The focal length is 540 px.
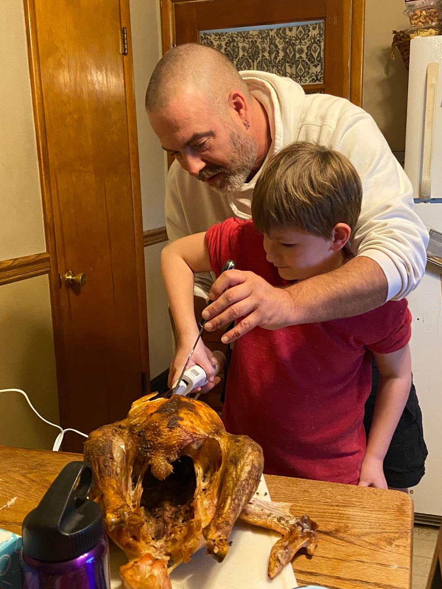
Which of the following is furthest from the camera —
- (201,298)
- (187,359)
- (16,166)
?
(16,166)

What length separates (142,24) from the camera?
2819mm

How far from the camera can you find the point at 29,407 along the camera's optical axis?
6.82ft

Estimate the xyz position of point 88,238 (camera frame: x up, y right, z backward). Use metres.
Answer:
(0.24, -0.57, -2.37)

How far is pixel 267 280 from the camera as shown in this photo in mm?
1153

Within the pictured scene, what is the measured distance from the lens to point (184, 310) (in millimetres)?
1202

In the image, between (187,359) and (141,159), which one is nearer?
(187,359)

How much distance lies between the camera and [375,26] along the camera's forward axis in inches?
102

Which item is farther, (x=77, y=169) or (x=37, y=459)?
(x=77, y=169)

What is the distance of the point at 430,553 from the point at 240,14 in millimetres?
2657

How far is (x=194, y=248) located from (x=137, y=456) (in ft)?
1.94

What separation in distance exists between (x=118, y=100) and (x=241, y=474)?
224 centimetres

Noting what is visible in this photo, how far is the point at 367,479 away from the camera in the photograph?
1128 millimetres

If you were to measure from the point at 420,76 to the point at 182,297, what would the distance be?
1333 mm

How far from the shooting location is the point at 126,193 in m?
2.69

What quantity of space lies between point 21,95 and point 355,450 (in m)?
1.65

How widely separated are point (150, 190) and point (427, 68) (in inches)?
60.0

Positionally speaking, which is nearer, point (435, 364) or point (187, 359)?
point (187, 359)

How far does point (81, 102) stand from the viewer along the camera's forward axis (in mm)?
2301

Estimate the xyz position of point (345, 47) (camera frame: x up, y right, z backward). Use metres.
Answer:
(1.20, 0.61, -2.64)

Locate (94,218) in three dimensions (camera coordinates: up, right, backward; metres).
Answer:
(0.33, -0.55, -2.40)

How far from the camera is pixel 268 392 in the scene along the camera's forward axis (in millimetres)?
1134

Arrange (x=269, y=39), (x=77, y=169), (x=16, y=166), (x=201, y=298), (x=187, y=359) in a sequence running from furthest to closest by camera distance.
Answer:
(x=269, y=39) → (x=77, y=169) → (x=16, y=166) → (x=201, y=298) → (x=187, y=359)
